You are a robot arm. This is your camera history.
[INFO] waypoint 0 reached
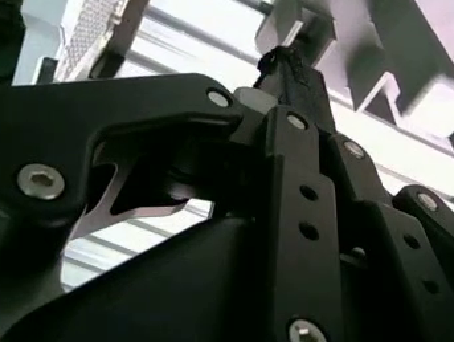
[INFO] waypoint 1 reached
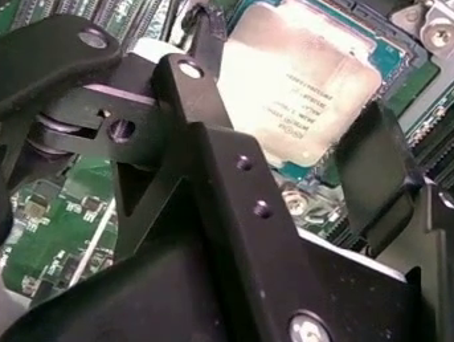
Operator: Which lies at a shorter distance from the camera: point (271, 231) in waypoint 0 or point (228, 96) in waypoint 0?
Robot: point (271, 231) in waypoint 0
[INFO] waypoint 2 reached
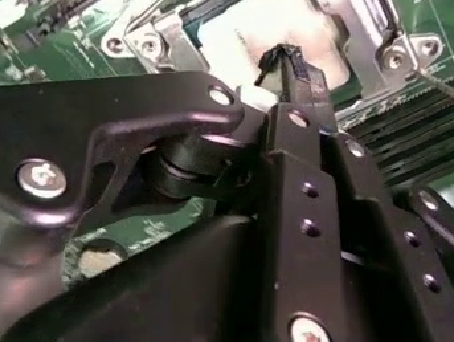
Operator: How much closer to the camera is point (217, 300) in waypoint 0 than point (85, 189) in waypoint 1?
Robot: 110 mm
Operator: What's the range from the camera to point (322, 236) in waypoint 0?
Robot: roughly 87 mm
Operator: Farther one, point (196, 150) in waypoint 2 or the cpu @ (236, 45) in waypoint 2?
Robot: the cpu @ (236, 45) in waypoint 2
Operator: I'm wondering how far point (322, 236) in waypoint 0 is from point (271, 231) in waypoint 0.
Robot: roughly 10 mm
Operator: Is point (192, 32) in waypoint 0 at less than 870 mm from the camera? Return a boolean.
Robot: true
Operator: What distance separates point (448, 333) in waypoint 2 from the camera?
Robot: roughly 77 mm
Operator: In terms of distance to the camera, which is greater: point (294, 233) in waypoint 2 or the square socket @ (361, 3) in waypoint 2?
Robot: the square socket @ (361, 3) in waypoint 2
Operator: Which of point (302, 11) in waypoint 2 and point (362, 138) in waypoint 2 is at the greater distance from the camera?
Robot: point (362, 138) in waypoint 2
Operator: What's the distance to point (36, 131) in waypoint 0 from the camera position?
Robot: roughly 85 mm
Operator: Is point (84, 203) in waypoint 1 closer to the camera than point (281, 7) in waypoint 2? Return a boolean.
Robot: false
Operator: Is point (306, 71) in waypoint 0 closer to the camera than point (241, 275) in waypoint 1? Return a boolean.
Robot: false
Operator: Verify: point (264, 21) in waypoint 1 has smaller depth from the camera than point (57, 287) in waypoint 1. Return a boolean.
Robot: true
